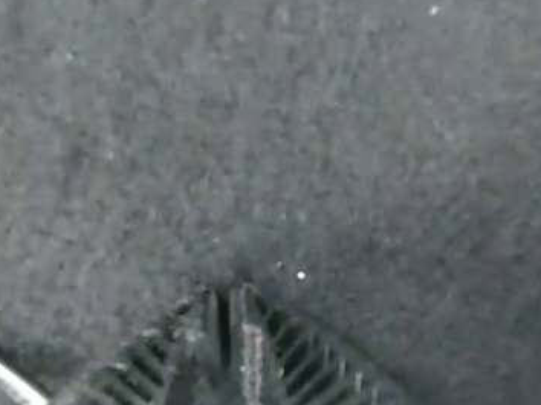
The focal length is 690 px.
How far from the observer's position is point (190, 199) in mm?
118

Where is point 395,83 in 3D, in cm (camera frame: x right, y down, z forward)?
(2.0, -1.9, 11.1)

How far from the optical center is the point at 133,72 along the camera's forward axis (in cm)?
11.3

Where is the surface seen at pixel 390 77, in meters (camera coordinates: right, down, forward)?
(0.019, -0.020, 0.111)

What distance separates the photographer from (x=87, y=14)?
0.10m

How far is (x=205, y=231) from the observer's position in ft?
0.39

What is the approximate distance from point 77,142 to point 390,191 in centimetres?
5.1

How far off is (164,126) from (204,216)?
17 millimetres

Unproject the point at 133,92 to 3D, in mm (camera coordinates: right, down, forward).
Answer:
(-22, -18, 113)

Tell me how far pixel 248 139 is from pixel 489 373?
0.198ft

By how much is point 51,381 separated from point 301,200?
0.183ft

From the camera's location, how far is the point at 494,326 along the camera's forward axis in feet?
0.40

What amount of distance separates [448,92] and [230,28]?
0.04 meters

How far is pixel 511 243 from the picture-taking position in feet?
0.38

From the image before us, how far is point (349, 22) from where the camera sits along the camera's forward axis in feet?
0.35

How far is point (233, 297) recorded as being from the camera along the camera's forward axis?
12.1cm

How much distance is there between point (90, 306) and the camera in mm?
118
